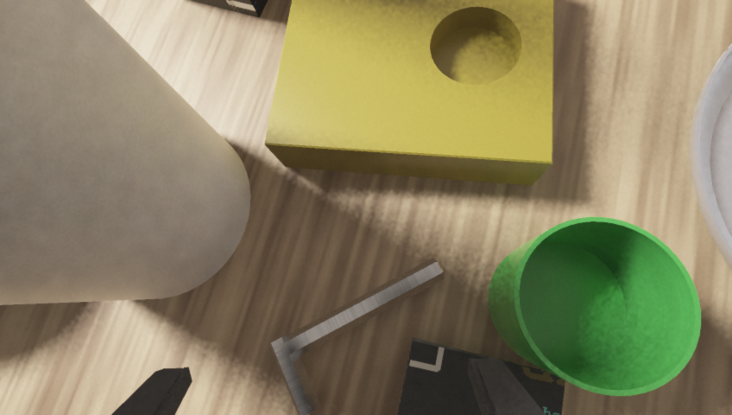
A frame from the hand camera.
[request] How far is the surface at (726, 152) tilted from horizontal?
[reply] 0°
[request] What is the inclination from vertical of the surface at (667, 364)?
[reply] 0°
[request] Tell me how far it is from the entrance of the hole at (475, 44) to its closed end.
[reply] 1.0 cm
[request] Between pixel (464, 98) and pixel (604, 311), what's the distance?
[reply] 8.0 cm
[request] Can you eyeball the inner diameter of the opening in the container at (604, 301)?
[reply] 3.9 cm
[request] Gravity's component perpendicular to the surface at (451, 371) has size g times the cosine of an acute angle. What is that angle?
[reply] 15°
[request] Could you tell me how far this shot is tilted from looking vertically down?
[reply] 16°
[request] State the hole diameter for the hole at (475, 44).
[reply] 3.0 cm
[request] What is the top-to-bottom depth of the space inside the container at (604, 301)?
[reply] 3.1 cm
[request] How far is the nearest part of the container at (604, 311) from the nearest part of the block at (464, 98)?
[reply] 2.0 cm
